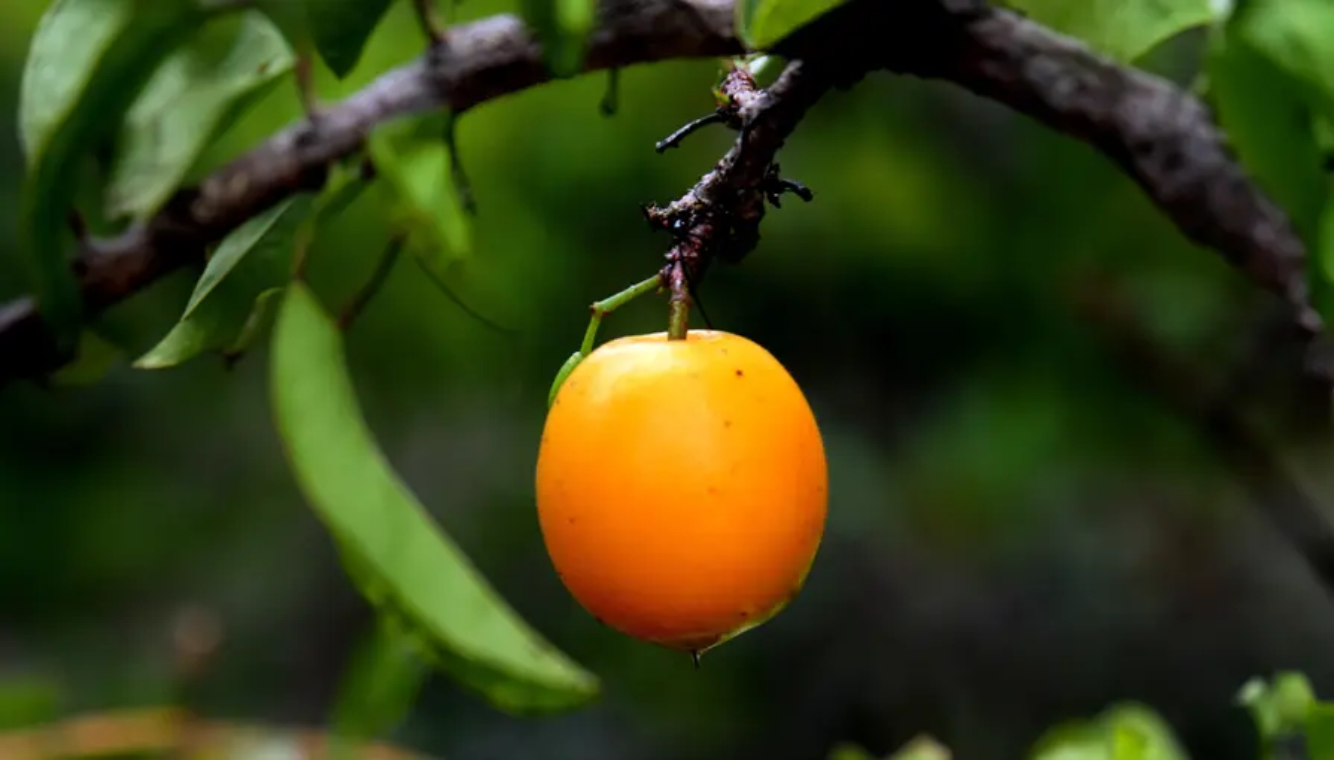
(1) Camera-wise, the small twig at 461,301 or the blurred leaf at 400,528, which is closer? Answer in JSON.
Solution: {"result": "blurred leaf"}
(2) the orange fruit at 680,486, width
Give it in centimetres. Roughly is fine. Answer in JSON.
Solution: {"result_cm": 3}
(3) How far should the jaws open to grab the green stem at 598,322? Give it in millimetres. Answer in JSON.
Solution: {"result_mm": 2}
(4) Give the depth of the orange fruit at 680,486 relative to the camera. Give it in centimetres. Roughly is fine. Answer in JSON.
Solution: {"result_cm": 21}
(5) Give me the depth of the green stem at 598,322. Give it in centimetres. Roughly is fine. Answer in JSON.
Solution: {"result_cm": 22}
